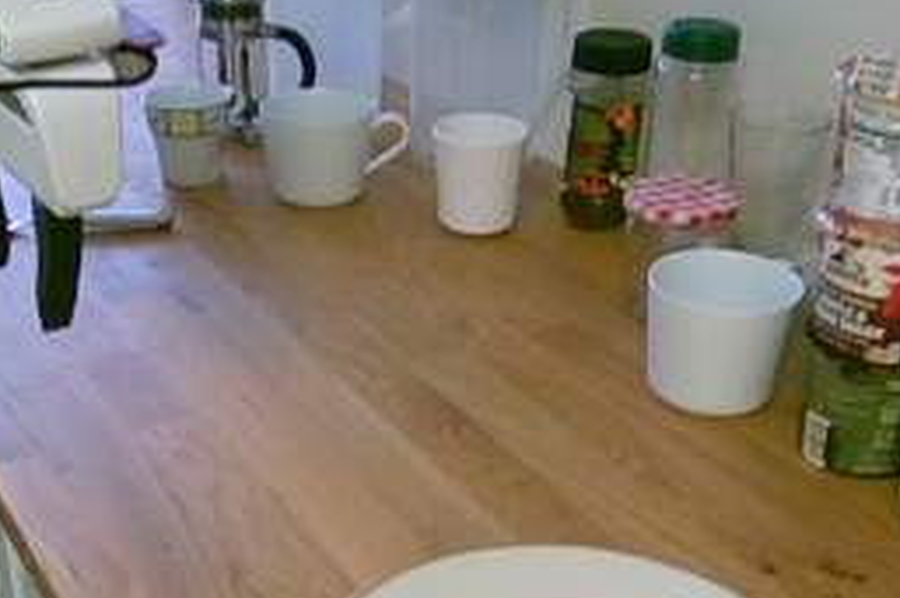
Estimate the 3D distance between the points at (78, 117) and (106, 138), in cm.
1.9
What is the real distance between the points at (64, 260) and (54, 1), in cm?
14.9
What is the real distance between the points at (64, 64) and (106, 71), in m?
0.021
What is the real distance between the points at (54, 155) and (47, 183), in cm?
2.5
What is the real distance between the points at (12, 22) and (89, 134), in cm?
6.3
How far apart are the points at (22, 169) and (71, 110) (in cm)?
6.2
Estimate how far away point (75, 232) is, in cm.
74.1
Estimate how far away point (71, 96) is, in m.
0.658
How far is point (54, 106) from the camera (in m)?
0.654
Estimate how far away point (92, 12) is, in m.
0.654
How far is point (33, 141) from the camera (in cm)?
68.4
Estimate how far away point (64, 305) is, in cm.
77.4
